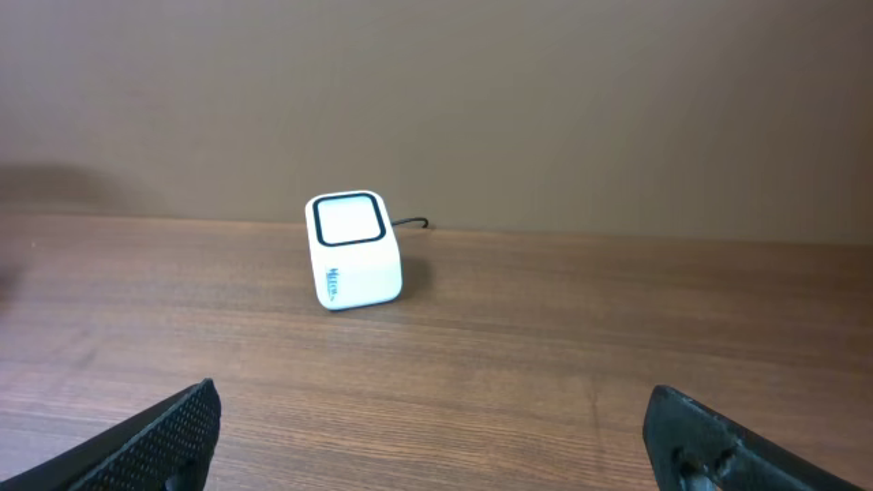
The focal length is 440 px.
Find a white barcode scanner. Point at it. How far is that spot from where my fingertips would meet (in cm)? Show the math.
Where the fingertips would meet: at (431, 407), depth ≈ 9.5 cm
White barcode scanner: at (352, 240), depth ≈ 46.1 cm
Ahead = object depth - fingertip depth = 46.1 - 9.5 = 36.6 cm
Right of the fingertips ≈ -8.2 cm
Down from the fingertips ≈ -3.9 cm
Distance = √(ahead² + right² + down²) = √(36.6² + (-8.2)² + (-3.9)²) = 37.7 cm
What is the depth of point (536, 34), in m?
0.514
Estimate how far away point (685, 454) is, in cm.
8.0
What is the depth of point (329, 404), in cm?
34.4
